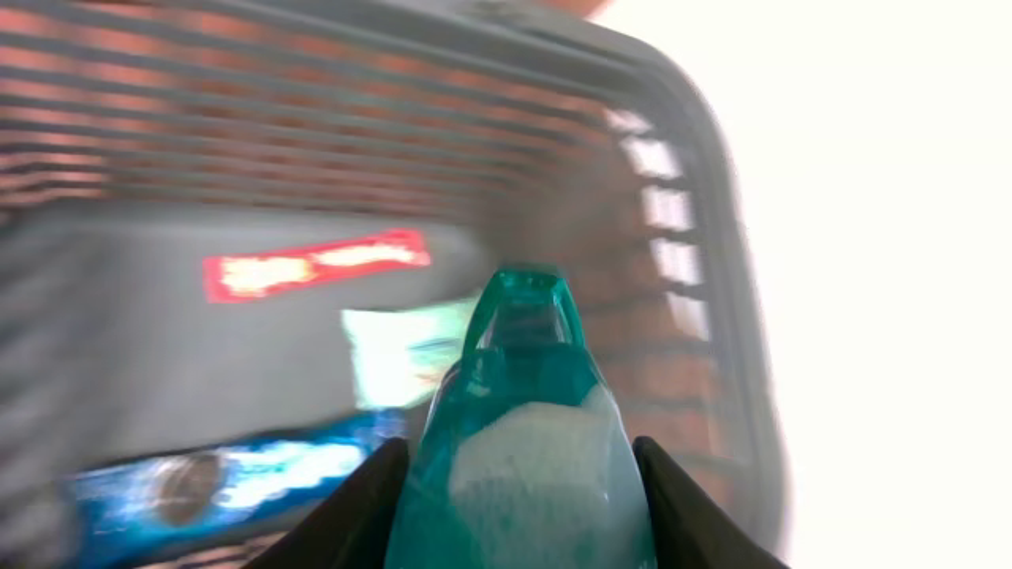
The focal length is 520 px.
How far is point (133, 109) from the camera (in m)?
0.250
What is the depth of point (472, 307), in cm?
46.5
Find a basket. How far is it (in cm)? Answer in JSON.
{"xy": [264, 125], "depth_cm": 28.2}
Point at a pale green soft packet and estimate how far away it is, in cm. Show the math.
Pixel: (405, 340)
Opposite edges: (409, 310), (418, 401)
Apparent size = √((418 − 409)² + (401 − 310)²) = 91 px
True size ≈ 7.6 cm
Distance = focal length × true size / apparent size = 520 × 7.6 / 91 = 43.4 cm
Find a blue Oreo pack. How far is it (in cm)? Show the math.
Pixel: (160, 503)
Opposite edges: (230, 444), (247, 523)
Apparent size = √((247 − 230)² + (523 − 444)²) = 81 px
True size ≈ 5.3 cm
Distance = focal length × true size / apparent size = 520 × 5.3 / 81 = 34.0 cm
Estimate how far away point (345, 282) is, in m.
0.417
